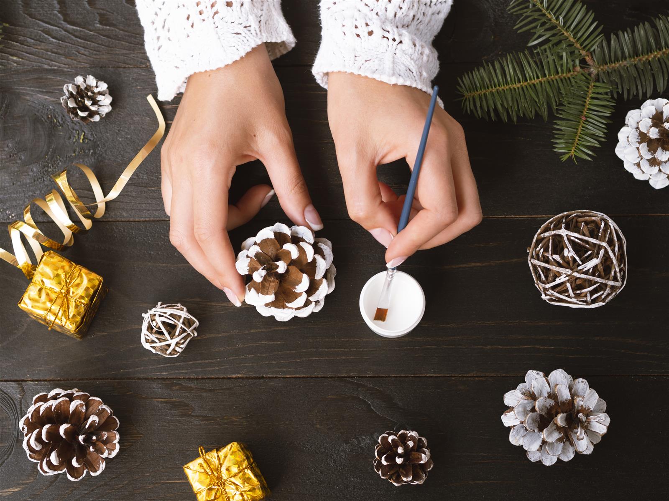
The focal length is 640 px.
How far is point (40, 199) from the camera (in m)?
0.496
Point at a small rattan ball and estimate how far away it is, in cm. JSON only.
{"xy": [578, 259], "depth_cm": 44.6}
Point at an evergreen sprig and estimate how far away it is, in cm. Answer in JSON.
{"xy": [518, 85], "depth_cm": 47.7}
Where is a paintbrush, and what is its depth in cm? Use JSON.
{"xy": [406, 210], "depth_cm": 41.9}
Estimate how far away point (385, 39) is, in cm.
43.4
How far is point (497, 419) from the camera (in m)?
0.487
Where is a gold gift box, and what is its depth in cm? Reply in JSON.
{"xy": [63, 295], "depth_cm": 47.8}
